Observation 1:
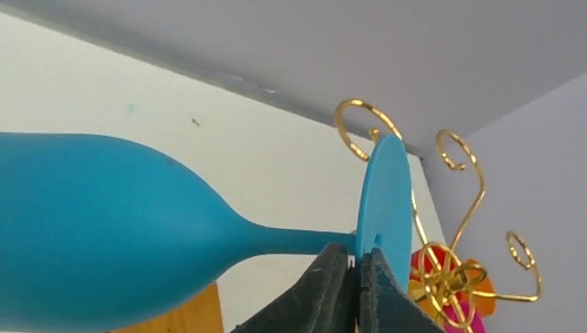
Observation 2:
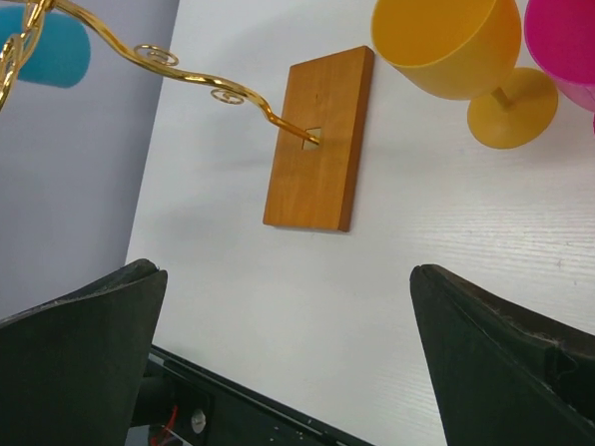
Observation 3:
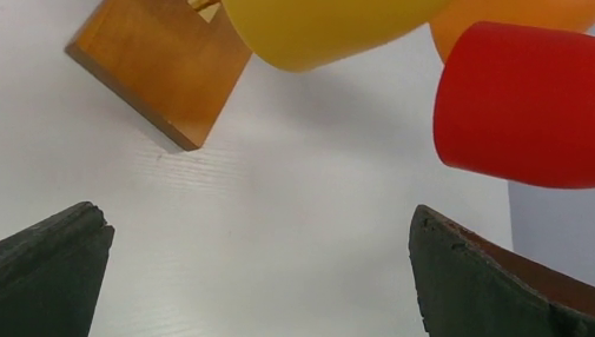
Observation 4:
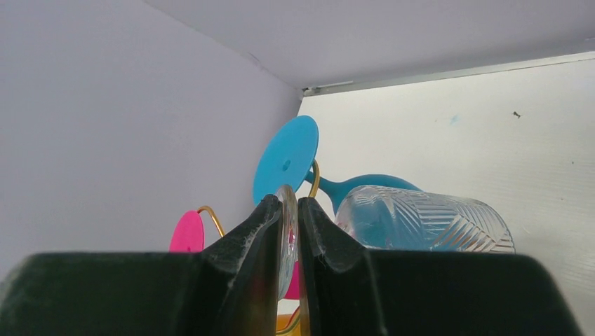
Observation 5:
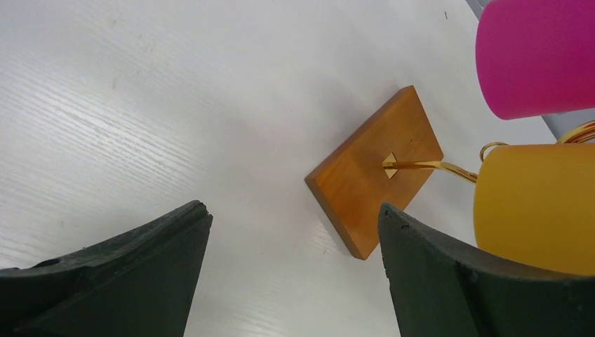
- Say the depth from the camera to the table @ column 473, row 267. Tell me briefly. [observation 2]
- 37.5 cm, roughly.
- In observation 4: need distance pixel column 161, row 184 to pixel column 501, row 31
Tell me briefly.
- Estimated: 69.3 cm.
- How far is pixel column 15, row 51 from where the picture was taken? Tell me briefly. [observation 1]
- It's roughly 56.7 cm from the lens.
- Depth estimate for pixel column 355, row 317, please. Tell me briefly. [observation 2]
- Depth: 44.8 cm.
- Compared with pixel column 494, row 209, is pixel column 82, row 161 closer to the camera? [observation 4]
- no
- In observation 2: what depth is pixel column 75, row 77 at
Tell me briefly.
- 48.6 cm or so.
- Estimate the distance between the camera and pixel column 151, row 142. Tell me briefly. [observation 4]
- Around 67.4 cm.
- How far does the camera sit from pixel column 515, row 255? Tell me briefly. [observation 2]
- 35.4 cm, roughly.
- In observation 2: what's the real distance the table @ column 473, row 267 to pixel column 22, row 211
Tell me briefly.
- Close to 72.1 cm.
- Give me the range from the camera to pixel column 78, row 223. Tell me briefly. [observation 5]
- Somewhere near 21.9 cm.
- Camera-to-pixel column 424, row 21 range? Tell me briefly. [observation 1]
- I'd say 72.6 cm.
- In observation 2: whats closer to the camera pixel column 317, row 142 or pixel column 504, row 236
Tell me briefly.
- Closer: pixel column 504, row 236
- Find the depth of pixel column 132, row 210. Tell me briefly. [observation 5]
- About 23.8 cm.
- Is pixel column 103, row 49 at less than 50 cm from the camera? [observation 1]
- no
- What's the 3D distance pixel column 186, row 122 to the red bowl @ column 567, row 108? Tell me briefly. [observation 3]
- About 25.7 cm.
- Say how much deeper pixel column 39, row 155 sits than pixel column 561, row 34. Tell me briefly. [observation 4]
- Around 18.6 cm deeper.
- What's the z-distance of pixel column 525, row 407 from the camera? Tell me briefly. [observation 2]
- 7.9 cm, roughly.
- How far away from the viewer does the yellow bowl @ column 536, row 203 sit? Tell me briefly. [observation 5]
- It's 15.7 cm away.
